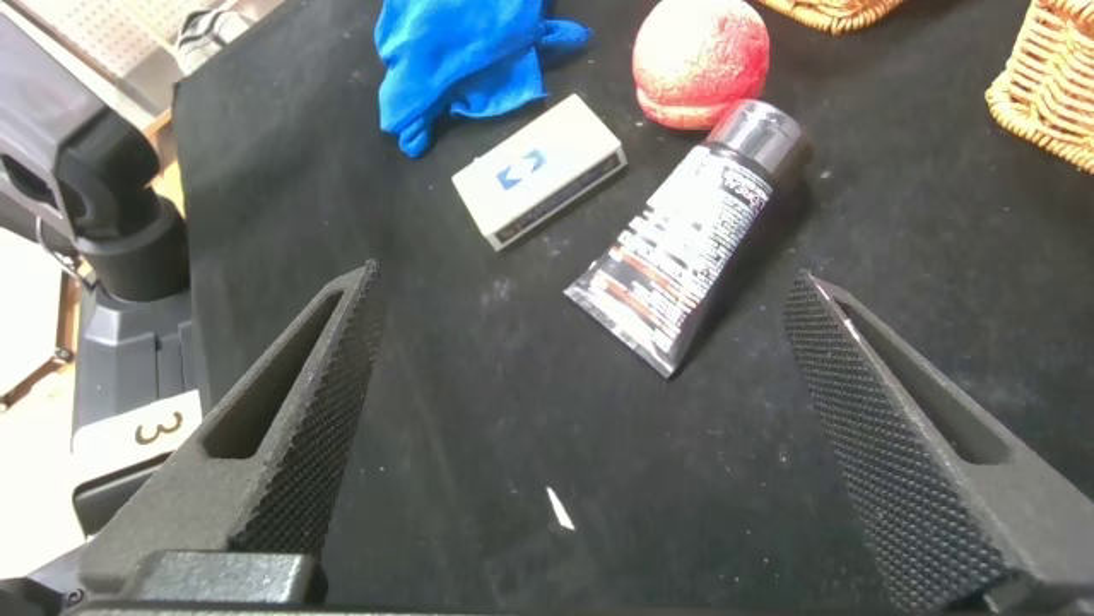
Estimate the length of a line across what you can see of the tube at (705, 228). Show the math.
Real size: about 13.0 cm
Endpoints: (615, 337), (795, 122)
Size in pixels = sqrt((795 - 615)^2 + (337 - 122)^2) = 280 px
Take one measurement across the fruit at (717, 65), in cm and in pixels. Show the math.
Real size: about 7.0 cm
Endpoints: (631, 65), (768, 65)
Size in pixels = 768 - 631 = 137 px
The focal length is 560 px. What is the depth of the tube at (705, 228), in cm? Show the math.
Distance = focal length * real size / size in pixels = 560 * 13.0 / 280 = 26.0 cm
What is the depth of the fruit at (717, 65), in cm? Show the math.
Distance = focal length * real size / size in pixels = 560 * 7.0 / 137 = 28.6 cm
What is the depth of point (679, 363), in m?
0.27
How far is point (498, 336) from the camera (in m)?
0.31
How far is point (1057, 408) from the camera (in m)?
0.20
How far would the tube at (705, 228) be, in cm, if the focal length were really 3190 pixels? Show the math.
Distance = focal length * real size / size in pixels = 3190 * 13.0 / 280 = 148.1 cm
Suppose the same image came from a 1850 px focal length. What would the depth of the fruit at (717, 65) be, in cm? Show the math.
Distance = focal length * real size / size in pixels = 1850 * 7.0 / 137 = 94.5 cm
